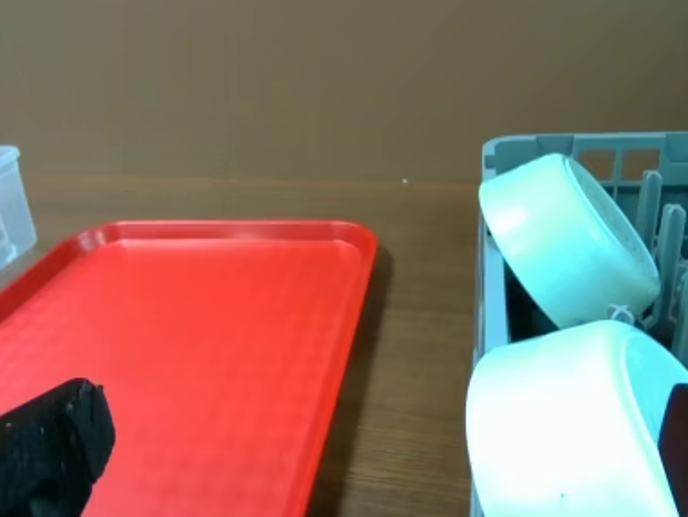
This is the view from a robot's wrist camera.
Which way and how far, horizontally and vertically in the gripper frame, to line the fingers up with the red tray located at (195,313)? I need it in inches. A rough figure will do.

6 inches to the left / 8 inches down

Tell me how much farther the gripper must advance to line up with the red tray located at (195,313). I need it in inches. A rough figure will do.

12 inches

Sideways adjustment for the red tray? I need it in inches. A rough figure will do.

6 inches to the left

